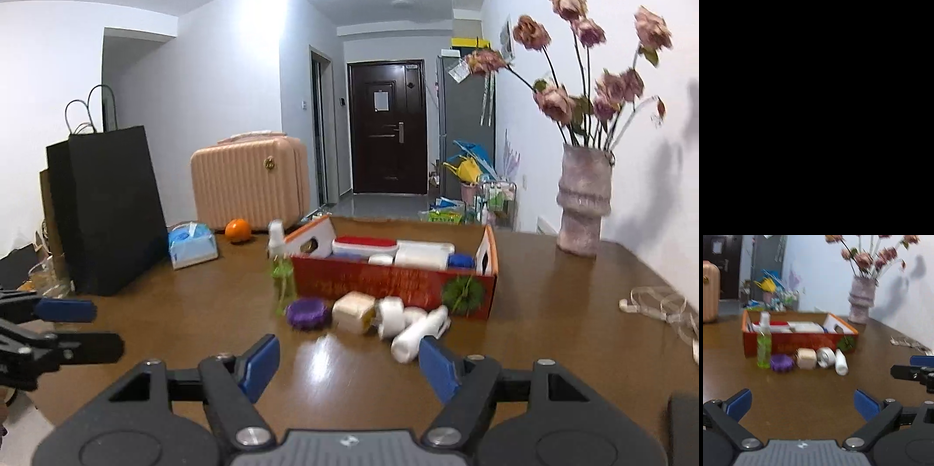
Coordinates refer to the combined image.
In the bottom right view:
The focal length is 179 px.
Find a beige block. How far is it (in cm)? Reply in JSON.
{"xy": [807, 358], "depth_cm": 41.4}
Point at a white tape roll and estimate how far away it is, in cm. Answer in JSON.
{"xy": [826, 356], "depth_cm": 42.1}
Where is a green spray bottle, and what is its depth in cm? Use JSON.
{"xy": [764, 345], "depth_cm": 38.3}
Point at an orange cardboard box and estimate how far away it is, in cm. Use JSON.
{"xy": [800, 341], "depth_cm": 45.7}
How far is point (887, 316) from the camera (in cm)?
93.1
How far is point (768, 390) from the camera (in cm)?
33.7
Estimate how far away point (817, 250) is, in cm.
170.7
